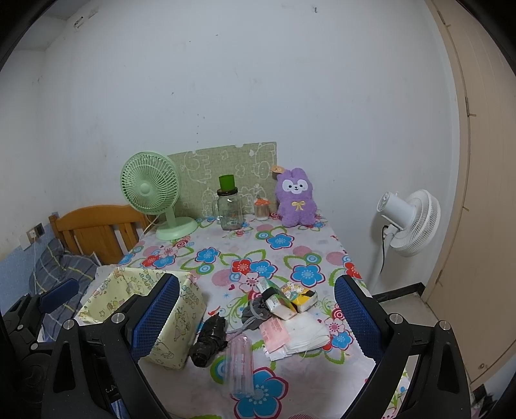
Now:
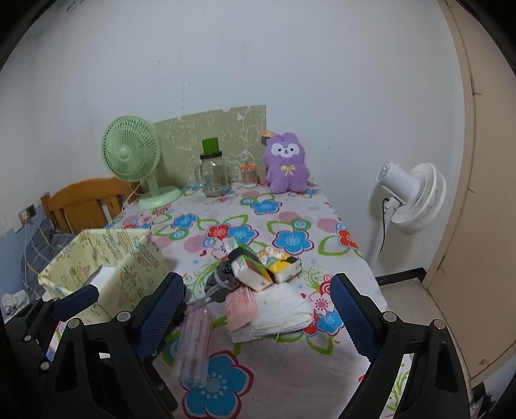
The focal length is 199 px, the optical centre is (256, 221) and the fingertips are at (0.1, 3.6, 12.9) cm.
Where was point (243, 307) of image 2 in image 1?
[277, 333]
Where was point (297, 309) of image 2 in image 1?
[318, 333]
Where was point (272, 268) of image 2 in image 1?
[295, 301]
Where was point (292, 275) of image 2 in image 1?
[310, 305]
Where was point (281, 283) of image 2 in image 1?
[302, 312]
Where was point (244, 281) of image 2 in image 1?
[276, 314]
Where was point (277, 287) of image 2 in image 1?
[300, 316]
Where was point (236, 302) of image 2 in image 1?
[271, 329]
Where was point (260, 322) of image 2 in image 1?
[292, 344]
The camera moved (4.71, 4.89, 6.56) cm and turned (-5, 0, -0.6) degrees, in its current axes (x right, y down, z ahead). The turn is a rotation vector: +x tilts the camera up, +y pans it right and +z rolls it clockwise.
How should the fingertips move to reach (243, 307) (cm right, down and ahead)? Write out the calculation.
In image 1: (277, 333)
Lens distortion: too large to triangulate
Depth by eye ~ 22.2 cm
Right of the camera ~ -1.6 cm
Down from the camera ~ 10.3 cm
Offset = (right, down, depth) - fingertips = (-1.6, 10.3, 22.2) - (0.1, 3.6, 12.9) = (-1.7, 6.7, 9.3) cm
Between the fingers? no
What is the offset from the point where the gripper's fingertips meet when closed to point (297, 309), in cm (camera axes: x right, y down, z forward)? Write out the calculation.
In image 1: (318, 333)
Lens distortion: too large to triangulate
Depth by eye ~ 20.5 cm
Right of the camera ~ 4.6 cm
Down from the camera ~ 10.0 cm
Offset = (right, down, depth) - fingertips = (4.6, 10.0, 20.5) - (0.1, 3.6, 12.9) = (4.5, 6.4, 7.6) cm
Between the fingers? no
